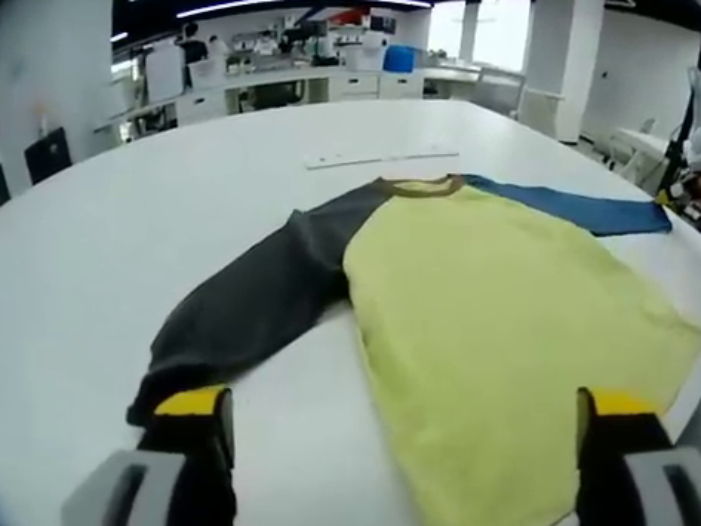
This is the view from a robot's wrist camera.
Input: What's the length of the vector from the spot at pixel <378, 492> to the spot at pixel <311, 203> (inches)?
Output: 13.7
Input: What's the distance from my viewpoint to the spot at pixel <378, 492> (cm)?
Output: 14.8
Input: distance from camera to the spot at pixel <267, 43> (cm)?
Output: 452.9
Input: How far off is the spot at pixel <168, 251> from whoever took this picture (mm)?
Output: 344
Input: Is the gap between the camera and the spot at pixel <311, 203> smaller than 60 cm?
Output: yes
